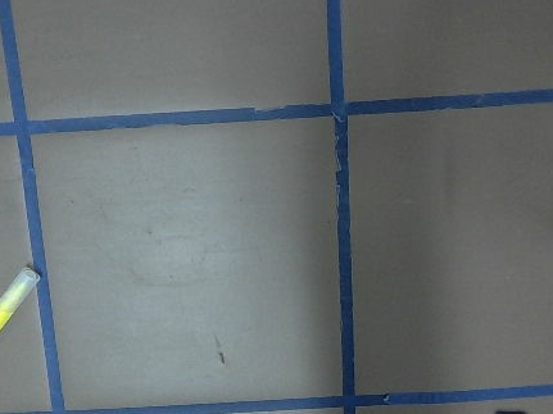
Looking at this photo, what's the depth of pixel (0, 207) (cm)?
45.7
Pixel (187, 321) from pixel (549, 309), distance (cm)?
29.2
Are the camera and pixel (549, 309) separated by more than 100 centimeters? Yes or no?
No
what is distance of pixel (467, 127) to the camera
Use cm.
45.2
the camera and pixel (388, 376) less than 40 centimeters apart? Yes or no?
No
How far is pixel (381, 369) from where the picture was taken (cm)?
48.9
